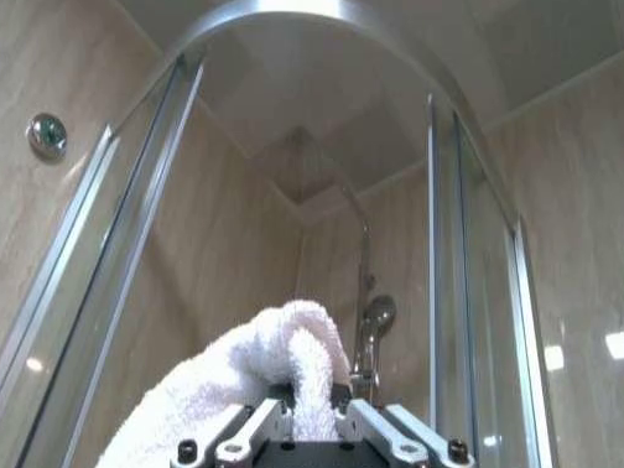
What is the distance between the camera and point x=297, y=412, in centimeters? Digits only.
18.6
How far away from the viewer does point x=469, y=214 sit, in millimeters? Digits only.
815
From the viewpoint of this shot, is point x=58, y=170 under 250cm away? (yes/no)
yes
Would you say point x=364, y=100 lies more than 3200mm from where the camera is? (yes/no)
no
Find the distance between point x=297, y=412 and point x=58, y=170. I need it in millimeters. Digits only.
1085
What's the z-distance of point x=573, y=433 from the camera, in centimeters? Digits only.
84.5
